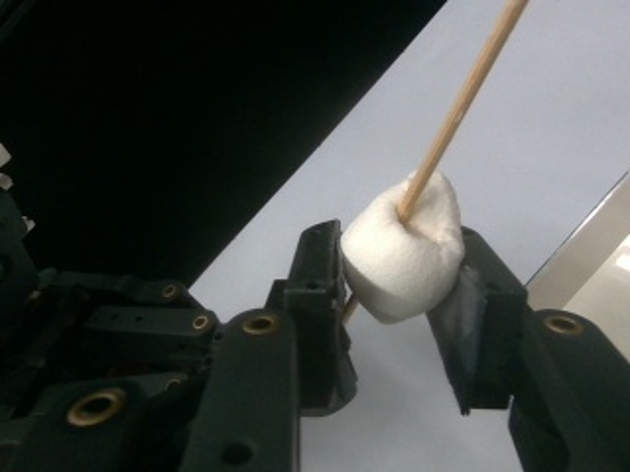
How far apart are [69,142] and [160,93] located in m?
0.211

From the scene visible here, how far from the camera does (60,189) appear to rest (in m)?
0.880

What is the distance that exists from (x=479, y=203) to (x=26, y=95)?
34.37 inches

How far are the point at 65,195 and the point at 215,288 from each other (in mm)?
639

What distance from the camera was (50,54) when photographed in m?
0.778

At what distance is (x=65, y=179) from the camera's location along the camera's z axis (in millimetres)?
870

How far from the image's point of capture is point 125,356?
154 millimetres

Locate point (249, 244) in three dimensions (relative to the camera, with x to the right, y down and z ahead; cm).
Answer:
(-6.1, 0.8, 41.0)

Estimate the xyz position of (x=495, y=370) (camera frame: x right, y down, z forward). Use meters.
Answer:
(0.033, 0.024, 0.075)

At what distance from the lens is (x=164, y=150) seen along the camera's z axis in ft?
2.721

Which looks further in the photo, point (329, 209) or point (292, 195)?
point (292, 195)

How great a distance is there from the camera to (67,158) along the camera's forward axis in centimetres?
85.0

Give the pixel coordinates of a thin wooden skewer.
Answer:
(467, 93)

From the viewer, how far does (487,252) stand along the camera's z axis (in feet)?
0.285

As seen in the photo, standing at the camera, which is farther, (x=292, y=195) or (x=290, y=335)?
(x=292, y=195)

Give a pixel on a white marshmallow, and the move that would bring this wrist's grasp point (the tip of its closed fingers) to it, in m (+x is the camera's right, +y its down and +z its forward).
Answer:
(406, 254), offset (0.002, -0.003, -0.027)

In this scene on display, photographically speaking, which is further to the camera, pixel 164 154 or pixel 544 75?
pixel 164 154

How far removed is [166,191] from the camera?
34.35 inches

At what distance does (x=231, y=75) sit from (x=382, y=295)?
740 millimetres
